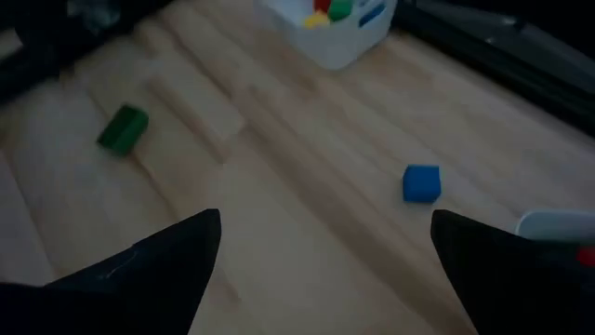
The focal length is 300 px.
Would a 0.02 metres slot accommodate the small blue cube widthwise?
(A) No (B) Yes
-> (A)
